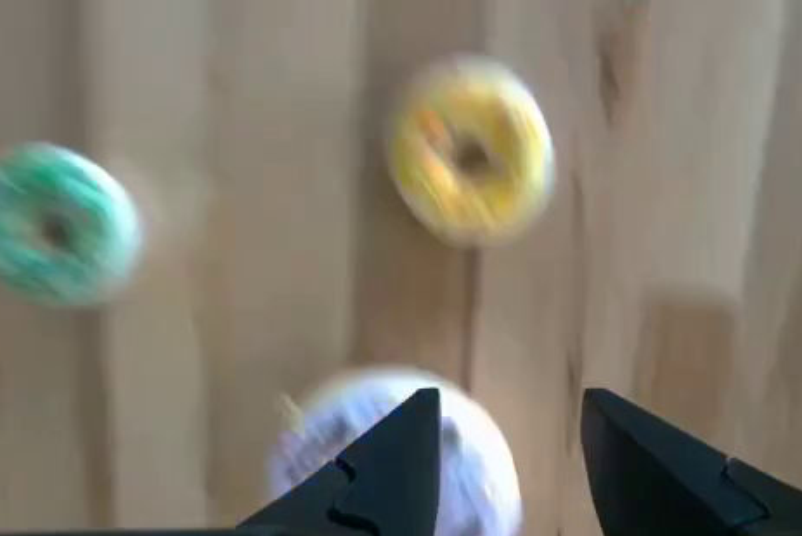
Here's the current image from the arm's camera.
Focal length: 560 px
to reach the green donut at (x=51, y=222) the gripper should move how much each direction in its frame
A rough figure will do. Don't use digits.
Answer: Left: fourteen centimetres, up: two centimetres, forward: eight centimetres
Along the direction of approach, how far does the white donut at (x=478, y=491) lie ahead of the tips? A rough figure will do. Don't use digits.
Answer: Five centimetres
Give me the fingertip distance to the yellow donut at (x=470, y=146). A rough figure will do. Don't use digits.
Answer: Nine centimetres
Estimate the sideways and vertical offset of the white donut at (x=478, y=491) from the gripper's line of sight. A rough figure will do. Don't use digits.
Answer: Left: one centimetre, down: six centimetres
